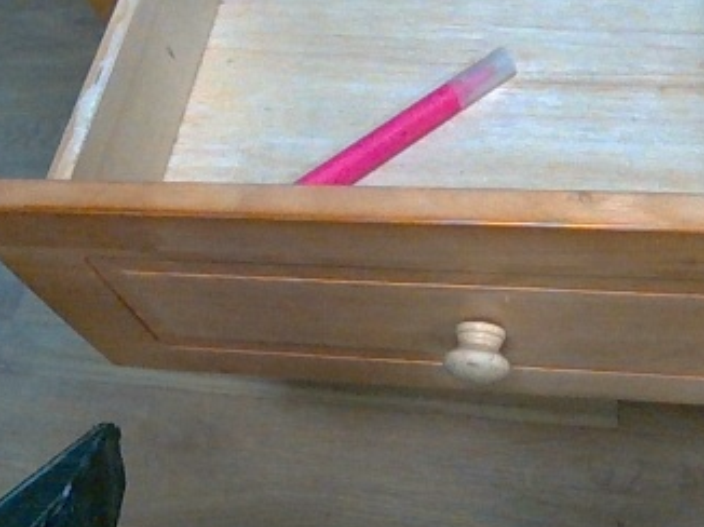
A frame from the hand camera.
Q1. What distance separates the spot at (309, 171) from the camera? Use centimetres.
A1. 40.8 centimetres.

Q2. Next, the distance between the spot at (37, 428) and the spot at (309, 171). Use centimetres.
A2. 41.5 centimetres.

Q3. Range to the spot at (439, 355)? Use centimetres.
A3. 35.0 centimetres.

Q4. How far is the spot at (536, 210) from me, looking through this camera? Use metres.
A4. 0.257 metres.

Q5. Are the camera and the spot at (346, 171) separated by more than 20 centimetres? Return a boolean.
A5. True

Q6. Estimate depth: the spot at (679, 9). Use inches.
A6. 16.4 inches.

